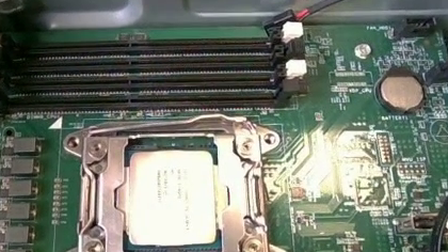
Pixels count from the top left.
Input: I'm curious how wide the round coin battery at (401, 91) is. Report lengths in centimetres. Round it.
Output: 2 centimetres
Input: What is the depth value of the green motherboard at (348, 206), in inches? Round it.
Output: 8 inches
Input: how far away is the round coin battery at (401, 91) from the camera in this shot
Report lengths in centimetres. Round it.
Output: 21 centimetres
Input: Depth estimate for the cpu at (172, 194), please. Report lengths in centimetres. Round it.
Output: 19 centimetres
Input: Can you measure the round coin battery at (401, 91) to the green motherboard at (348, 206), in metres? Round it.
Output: 0.06 metres
